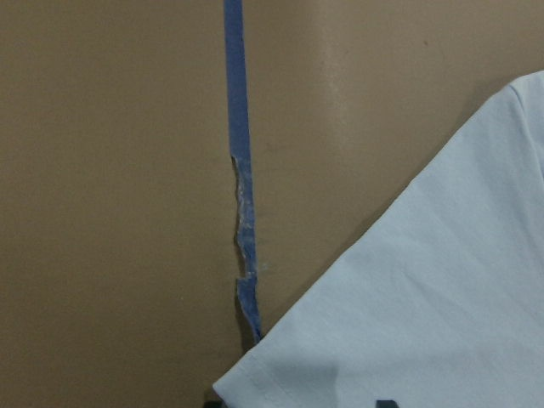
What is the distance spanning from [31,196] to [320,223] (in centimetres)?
12.6

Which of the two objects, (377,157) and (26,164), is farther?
(377,157)

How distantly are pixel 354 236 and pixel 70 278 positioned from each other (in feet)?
0.414

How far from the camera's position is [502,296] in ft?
0.671

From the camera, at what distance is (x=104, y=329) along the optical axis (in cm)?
15.3

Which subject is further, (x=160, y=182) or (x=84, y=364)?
(x=160, y=182)

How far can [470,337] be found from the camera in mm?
193

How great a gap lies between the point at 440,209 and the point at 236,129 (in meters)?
0.115

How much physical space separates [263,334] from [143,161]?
3.62 inches

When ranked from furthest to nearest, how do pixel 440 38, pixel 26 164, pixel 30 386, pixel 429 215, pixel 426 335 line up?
pixel 440 38, pixel 429 215, pixel 426 335, pixel 26 164, pixel 30 386

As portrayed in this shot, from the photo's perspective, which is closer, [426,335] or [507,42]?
[426,335]

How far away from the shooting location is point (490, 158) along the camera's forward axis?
230 millimetres

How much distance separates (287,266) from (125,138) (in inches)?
3.67

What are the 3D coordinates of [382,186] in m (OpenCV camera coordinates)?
(0.057, -0.010, 0.206)

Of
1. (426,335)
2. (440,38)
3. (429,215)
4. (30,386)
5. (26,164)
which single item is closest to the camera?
(30,386)

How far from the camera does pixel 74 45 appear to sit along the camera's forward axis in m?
0.184

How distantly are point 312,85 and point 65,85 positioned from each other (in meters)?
0.120

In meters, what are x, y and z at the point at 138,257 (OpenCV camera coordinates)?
(-0.055, 0.021, 0.164)

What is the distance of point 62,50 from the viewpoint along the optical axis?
0.597ft

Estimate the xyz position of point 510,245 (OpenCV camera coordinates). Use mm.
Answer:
(130, 21, 215)

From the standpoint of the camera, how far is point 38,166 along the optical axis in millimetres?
164

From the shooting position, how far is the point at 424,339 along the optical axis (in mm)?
186

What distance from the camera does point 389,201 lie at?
205mm
